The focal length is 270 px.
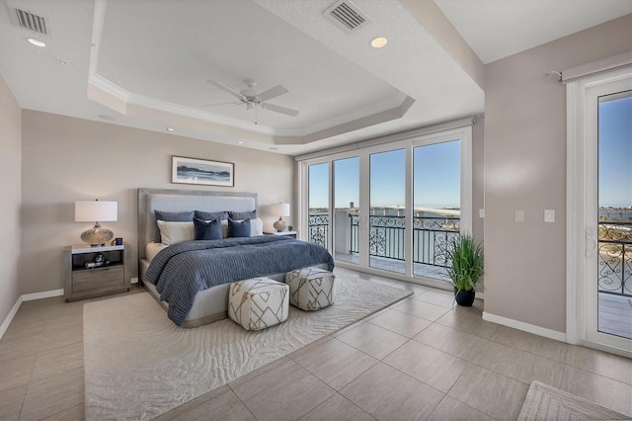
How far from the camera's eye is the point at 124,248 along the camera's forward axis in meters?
3.93

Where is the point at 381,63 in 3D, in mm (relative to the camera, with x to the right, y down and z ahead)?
(592, -1321, 2406)

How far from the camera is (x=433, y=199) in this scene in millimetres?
4395

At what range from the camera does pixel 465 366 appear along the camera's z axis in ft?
6.96

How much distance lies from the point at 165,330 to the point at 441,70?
373 cm

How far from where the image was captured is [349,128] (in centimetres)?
468

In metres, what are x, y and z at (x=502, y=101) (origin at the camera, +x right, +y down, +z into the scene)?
(1.99, -1.17, 2.86)

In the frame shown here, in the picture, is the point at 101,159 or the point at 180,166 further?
the point at 180,166

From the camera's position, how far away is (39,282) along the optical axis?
363 centimetres

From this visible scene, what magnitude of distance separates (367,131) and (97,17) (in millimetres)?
3622

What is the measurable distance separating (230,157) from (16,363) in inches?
164

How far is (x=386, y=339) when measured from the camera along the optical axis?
2.55 m

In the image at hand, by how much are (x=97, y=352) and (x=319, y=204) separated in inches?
185

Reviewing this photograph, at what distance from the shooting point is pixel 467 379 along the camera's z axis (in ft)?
6.40

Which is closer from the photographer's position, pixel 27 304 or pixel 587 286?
pixel 587 286

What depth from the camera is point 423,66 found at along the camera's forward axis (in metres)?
2.47

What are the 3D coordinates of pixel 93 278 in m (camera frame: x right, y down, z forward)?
(-3.05, 0.93, 3.66)

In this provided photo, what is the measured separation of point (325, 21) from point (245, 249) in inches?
103

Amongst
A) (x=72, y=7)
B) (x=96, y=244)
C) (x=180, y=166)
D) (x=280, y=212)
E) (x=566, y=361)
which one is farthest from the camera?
(x=280, y=212)

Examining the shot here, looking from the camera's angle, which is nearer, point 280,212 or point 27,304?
point 27,304

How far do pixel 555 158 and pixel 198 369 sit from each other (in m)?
3.65

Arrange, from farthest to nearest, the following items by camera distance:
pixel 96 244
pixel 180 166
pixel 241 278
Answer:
pixel 180 166
pixel 96 244
pixel 241 278

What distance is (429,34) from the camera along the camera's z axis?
2.02 m
